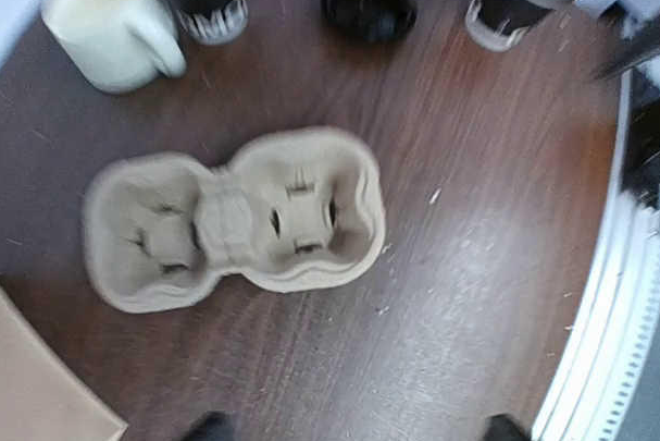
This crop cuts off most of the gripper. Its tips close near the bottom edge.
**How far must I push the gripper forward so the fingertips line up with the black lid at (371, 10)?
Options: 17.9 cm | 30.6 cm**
30.6 cm

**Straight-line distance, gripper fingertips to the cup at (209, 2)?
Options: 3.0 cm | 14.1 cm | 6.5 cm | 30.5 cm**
30.5 cm

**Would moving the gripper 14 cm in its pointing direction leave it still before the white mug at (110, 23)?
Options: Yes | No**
Yes

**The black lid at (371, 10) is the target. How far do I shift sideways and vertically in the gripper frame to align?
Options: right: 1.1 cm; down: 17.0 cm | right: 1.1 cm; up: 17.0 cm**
right: 1.1 cm; up: 17.0 cm

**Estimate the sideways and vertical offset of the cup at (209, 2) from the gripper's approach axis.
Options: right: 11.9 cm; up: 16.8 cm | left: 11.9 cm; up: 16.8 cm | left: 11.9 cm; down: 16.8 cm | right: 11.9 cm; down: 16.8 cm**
left: 11.9 cm; up: 16.8 cm

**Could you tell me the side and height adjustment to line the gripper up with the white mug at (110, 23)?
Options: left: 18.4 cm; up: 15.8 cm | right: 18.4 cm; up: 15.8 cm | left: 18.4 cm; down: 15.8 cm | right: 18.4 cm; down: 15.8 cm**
left: 18.4 cm; up: 15.8 cm

